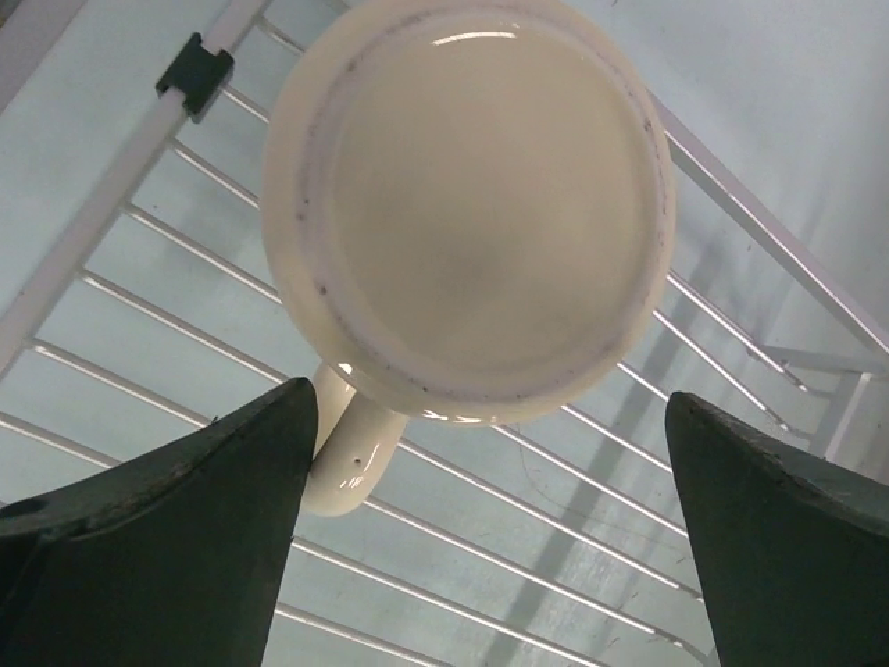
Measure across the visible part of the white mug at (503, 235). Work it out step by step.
True size ≈ 9.7 cm
Edge pixels: (271, 269), (674, 211)
Size in the image = √((674 − 271)² + (269 − 211)²) = 407 px
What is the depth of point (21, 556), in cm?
5.8
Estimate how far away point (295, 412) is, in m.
0.135
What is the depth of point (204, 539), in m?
0.094
